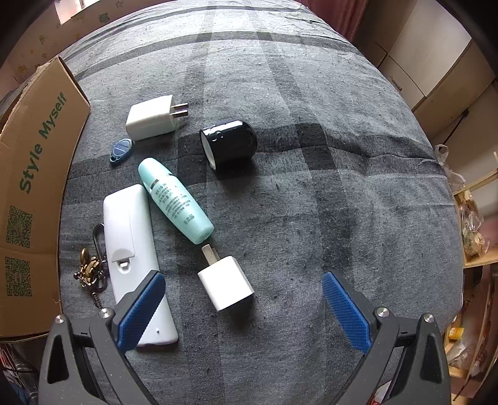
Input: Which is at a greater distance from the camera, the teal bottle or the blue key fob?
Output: the blue key fob
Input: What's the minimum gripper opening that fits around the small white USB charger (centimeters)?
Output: 2.7 centimeters
